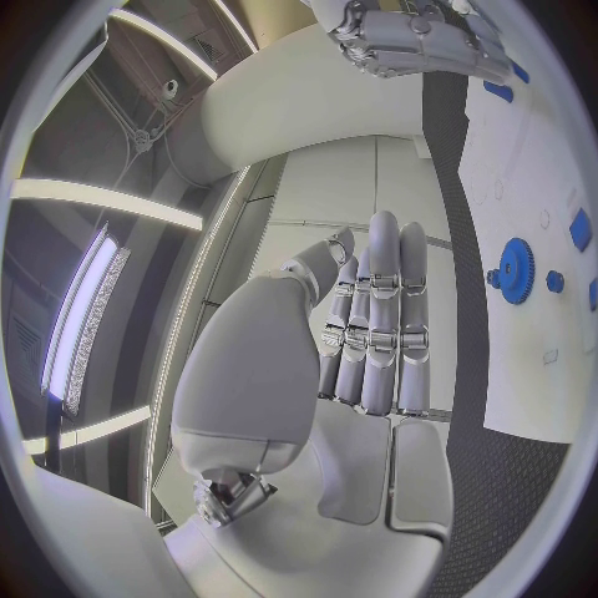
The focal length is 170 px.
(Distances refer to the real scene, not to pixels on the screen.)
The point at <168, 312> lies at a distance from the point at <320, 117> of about 166.4 cm.
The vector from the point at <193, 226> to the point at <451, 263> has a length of 190.9 cm.
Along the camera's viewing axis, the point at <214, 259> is 163.1 cm out.
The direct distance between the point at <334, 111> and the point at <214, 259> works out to 152.8 cm.
